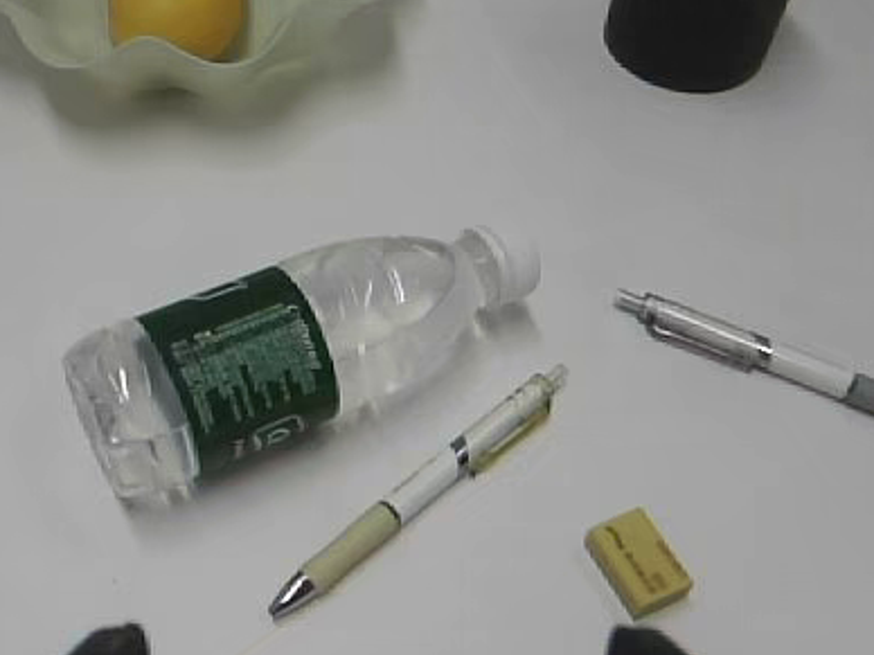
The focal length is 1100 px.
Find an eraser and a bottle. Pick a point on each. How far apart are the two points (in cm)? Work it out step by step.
Eraser: at (629, 550), depth ≈ 37.5 cm
Bottle: at (190, 388), depth ≈ 35.7 cm
Difference across the image ≈ 15.6 cm
Depth difference = 37.5 − 35.7 = 1.8 cm
Straight-line distance = √(difference across the image² + depth difference²) = √(15.6² + 1.8²) = 15.7 cm
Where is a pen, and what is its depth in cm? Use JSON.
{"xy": [674, 325], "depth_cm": 43.6}
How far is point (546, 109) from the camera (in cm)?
51.7
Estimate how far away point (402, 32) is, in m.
0.548
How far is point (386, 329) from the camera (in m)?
0.389
